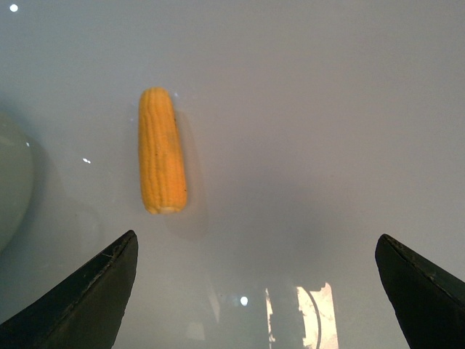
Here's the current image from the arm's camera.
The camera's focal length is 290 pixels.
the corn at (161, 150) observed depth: 32.0cm
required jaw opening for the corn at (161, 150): 4.9cm
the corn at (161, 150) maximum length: 15.6cm
